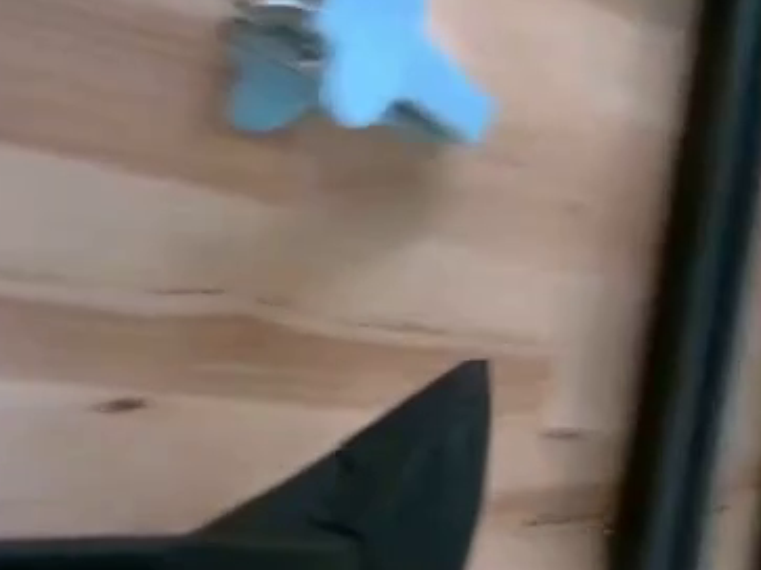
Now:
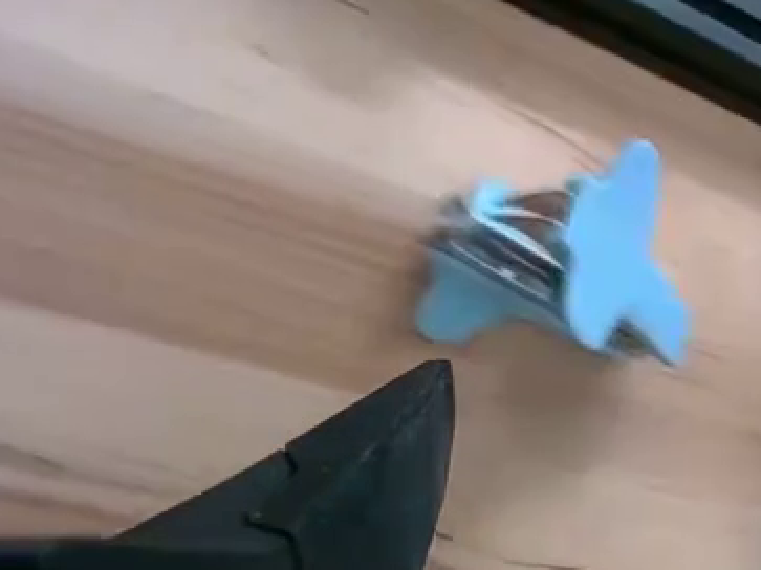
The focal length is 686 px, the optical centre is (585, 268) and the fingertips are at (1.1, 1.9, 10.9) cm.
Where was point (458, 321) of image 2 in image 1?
[267, 112]
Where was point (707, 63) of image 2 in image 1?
out of view
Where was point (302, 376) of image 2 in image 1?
[128, 168]
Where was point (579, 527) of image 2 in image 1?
[409, 291]
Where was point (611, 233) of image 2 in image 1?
[378, 22]
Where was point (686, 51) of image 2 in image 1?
out of view
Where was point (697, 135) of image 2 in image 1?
out of view
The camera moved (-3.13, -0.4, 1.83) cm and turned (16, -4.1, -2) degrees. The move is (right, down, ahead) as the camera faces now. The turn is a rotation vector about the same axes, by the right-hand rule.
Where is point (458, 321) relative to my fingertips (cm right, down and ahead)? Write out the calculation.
In image 1: (267, 112)
Lens distortion: small
Without the rotation = (267, 112) rotated by (-16, 4.1, 2) degrees = (334, 298)
Parallax in x = 334 - 458 = -124 px
Pixels from centre = 334 - 585 = -251 px
Depth = (focal length * move right - pixels from centre * move ahead) / parallax = (686 * (-3.13) - (-251) * 1.83) / (-124) = (-2147.18 - (-459.33)) / (-124) = -1687.85 / (-124) = 13.6 cm
Right of the camera = (x - centre x) * depth / focal length = (458 - 585) * 13.6 / 686 = -2.5 cm
Down from the camera = (y - centre y) * depth / focal length = (321 - 268) * 13.6 / 686 = 1.1 cm
From the fingertips = (right, down, depth) - fingertips = (-2.5, 1.1, 13.6) - (1.1, 1.9, 10.9) = (-3.6, -0.8, 2.7) cm
If I closed now, would that point be between the fingertips? no
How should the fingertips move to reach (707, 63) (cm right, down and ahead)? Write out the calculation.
In image 1: out of view, so can't triangulate
Depth ≈ 16.8 cm
Right of the camera = (x - centre x) * depth / focal length = (707 - 585) * 16.8 / 686 = 3.0 cm
Down from the camera = (y - centre y) * depth / focal length = (63 - 268) * 16.8 / 686 = -5.0 cm
From the fingertips = (right, down, depth) - fingertips = (3.0, -5.0, 16.8) - (1.1, 1.9, 10.9) = (1.9, -6.9, 5.9) cm
If I closed now, would that point be between the fingertips? no
